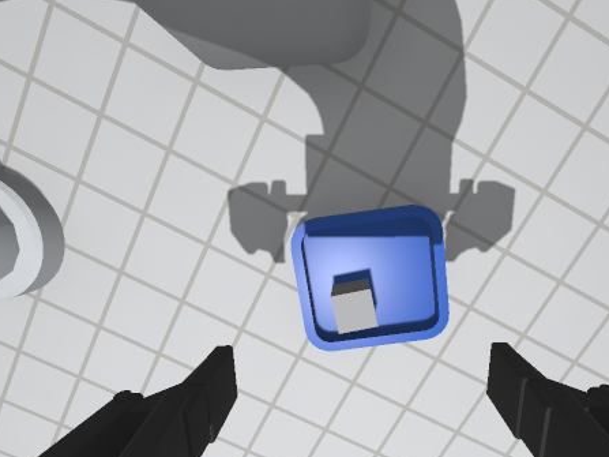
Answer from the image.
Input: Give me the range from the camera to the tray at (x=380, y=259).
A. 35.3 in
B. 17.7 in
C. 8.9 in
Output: C.
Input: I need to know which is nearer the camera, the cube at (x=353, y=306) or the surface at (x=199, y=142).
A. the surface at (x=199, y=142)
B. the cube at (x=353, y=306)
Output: B.
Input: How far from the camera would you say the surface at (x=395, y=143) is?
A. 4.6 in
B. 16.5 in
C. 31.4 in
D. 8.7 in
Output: D.
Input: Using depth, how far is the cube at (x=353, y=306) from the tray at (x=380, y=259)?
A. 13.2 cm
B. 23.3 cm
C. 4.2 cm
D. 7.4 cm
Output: C.
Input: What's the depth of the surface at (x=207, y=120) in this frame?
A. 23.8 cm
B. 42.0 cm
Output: A.
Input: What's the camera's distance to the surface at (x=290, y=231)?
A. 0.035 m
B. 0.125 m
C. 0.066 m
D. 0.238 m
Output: D.
